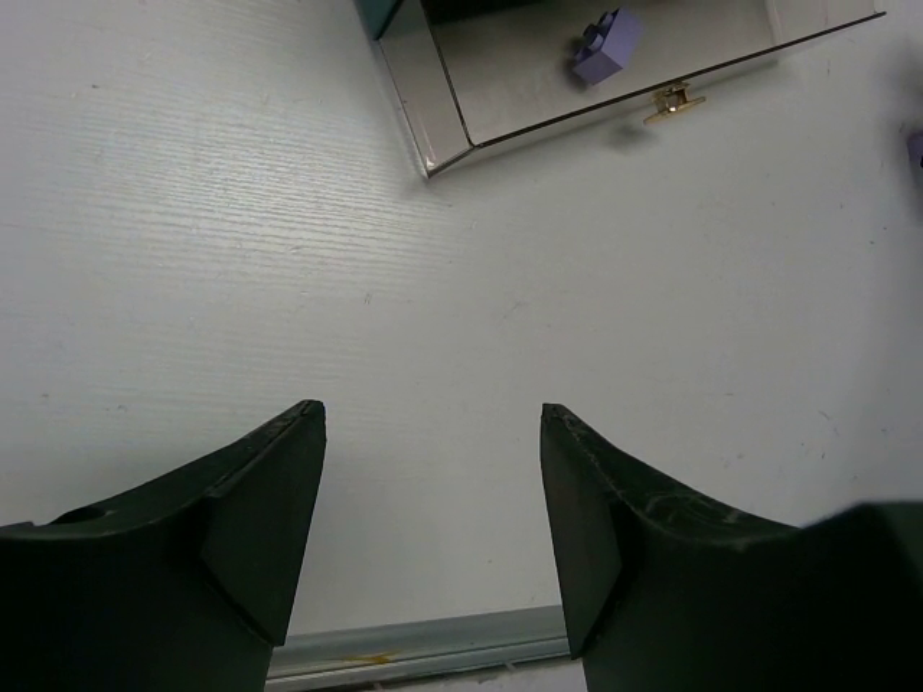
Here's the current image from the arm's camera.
Operator: How far should the end effector advance along its axis to be level with the lilac lego at (610, 39), in inches?
Robot: 11.2
Operator: Measure the gap from the fingertips to the drawer at (485, 80). (in inches)
Robot: 11.1
Operator: How much do the fingers need to go left or right to get in line with the lilac lego at (610, 39), in inches? Count right as positive.
Robot: +4.0
